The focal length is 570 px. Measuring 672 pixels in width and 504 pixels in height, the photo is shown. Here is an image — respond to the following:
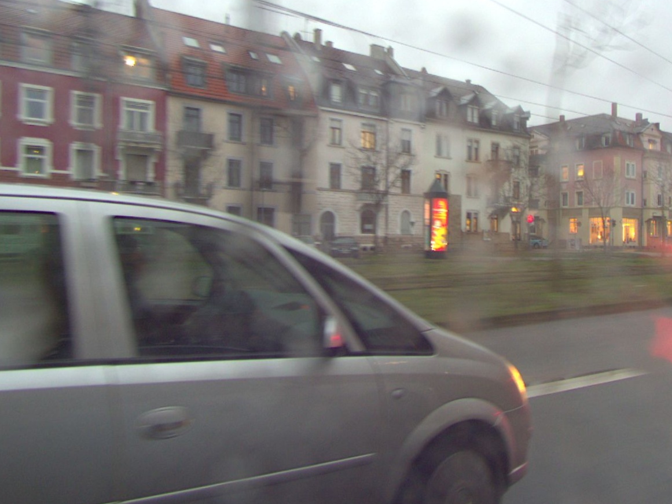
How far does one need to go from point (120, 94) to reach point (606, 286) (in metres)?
33.8

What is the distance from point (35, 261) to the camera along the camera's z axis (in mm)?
1871

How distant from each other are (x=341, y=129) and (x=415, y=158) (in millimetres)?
8103

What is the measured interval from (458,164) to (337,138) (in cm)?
1374

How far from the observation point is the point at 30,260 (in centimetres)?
190

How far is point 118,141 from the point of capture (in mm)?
37052

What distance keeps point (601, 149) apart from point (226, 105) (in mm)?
51137

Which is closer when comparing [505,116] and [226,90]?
[226,90]

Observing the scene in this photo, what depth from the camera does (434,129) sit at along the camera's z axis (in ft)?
171

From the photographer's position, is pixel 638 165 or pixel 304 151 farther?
pixel 638 165

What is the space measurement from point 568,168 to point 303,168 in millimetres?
74456

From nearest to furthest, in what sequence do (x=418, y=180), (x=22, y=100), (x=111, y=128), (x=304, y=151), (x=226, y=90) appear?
1. (x=304, y=151)
2. (x=22, y=100)
3. (x=111, y=128)
4. (x=226, y=90)
5. (x=418, y=180)

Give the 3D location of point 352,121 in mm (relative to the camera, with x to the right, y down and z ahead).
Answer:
(1420, -10566, 47378)

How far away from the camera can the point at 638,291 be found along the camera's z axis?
11.7 meters

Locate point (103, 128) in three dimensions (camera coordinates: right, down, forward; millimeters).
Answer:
(-14890, -7665, 36792)

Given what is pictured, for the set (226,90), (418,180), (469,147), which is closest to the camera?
(226,90)

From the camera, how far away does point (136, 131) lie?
37.0m

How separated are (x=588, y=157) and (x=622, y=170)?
4457 mm

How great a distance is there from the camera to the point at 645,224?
7288cm

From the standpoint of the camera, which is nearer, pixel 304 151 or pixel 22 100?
pixel 304 151

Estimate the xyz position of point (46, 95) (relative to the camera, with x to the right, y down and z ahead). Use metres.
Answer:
(-17.62, -9.23, 35.06)

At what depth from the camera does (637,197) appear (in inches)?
2841

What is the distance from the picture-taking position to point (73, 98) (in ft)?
118
